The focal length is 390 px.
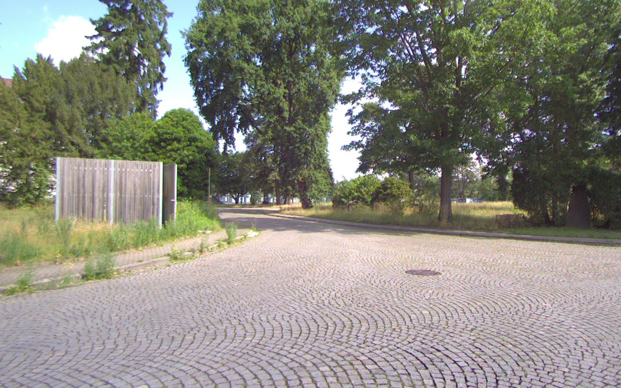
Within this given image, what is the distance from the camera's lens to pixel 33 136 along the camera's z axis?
28.3 m

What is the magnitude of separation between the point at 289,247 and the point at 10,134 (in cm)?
2318

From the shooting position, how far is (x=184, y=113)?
80.4 feet

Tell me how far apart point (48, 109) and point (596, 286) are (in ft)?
108

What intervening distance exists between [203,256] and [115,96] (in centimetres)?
2431

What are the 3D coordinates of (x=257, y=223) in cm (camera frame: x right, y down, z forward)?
(-311, 168, 2301)

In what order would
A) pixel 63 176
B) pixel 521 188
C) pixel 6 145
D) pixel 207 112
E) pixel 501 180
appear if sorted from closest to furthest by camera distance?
pixel 63 176 < pixel 521 188 < pixel 6 145 < pixel 207 112 < pixel 501 180

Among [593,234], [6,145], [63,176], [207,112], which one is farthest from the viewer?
[207,112]

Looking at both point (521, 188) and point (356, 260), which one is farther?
point (521, 188)

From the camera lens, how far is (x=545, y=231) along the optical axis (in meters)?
17.6

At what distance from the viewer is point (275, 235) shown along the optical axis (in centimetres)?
1640

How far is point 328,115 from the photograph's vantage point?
139 ft

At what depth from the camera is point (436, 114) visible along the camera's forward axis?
19658 mm

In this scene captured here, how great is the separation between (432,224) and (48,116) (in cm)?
2752

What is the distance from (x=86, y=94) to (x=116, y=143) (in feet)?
25.5

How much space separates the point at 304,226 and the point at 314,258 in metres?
10.5

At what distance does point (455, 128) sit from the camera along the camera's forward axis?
796 inches

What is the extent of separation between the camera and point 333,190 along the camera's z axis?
38.2 meters

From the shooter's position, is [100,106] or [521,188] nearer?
[521,188]

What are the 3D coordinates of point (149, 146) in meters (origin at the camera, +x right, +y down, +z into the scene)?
(-9.80, -2.77, 23.90)

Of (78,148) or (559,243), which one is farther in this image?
(78,148)

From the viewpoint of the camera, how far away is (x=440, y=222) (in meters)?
21.3

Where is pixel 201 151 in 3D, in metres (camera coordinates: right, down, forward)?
(-6.94, -2.59, 24.96)
